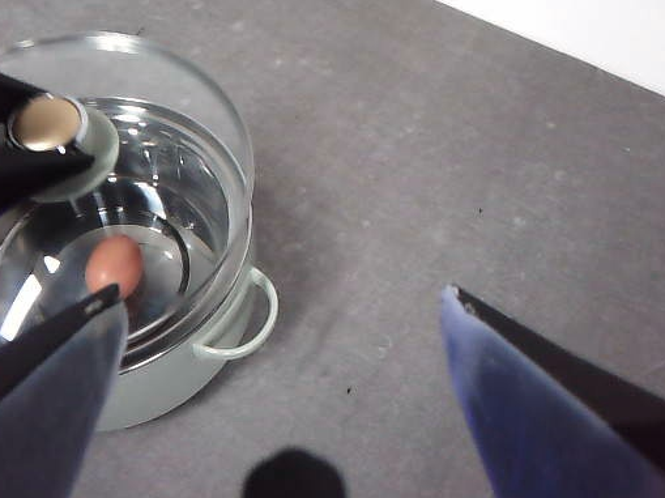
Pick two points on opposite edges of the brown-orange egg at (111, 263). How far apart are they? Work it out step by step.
Physical size ≈ 4.3 cm
Edges: (87, 259), (142, 270)
Size in the image = √((142 − 87)² + (270 − 259)²) = 56 px
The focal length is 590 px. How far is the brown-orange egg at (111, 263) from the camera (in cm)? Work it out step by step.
Distance = focal length × physical size / size in the image = 590 × 4.3 / 56 = 45.3 cm
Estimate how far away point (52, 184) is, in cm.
37.8
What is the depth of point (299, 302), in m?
0.542
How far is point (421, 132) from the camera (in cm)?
66.4
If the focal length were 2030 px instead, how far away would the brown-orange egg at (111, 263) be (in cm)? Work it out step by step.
Distance = focal length × physical size / size in the image = 2030 × 4.3 / 56 = 155.9 cm
